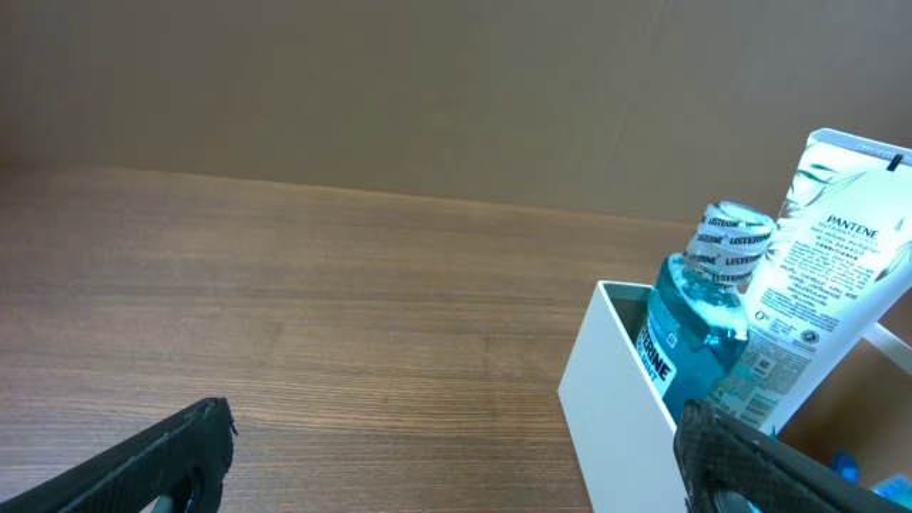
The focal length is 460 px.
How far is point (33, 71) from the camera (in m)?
0.501
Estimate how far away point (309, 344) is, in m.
0.350
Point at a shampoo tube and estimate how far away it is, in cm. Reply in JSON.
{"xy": [834, 271], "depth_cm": 24.6}
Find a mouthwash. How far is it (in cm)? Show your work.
Pixel: (691, 341)
Endpoints: (649, 298), (747, 324)
Apparent span = sqrt((747 - 649)^2 + (324 - 298)^2) = 101 px
True span: about 5.0 cm
Depth = focal length * true span / apparent span = 460 * 5.0 / 101 = 22.8 cm
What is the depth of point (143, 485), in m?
0.070
